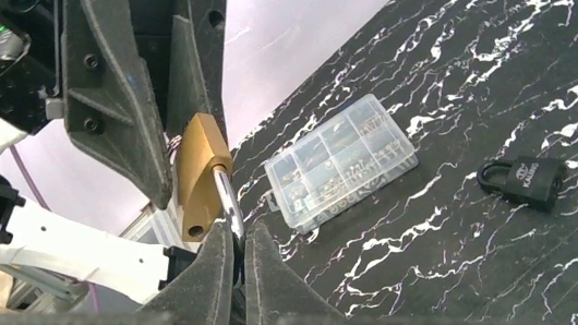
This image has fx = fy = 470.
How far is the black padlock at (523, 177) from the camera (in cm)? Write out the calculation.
Physical span: about 8.9 cm
Opposite edges: (483, 165), (560, 188)
Span in pixels = sqrt((560 - 483)^2 + (188 - 165)^2) = 80 px
Depth = focal length * physical span / span in pixels = 470 * 8.9 / 80 = 52.3 cm
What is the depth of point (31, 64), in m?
0.295
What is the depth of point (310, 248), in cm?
67.2
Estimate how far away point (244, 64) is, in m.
0.859
